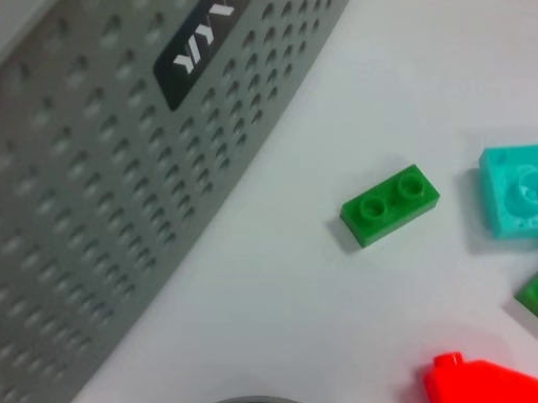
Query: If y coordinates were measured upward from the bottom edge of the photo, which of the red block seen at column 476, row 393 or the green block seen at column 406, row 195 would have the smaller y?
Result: The red block.
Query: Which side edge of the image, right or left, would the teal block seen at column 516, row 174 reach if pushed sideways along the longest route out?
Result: Left.
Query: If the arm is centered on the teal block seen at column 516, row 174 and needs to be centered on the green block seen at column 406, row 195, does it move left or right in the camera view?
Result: Left.
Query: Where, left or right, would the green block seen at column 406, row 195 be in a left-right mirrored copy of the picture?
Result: Left.
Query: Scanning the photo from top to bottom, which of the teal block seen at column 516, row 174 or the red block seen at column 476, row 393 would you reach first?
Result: The teal block.
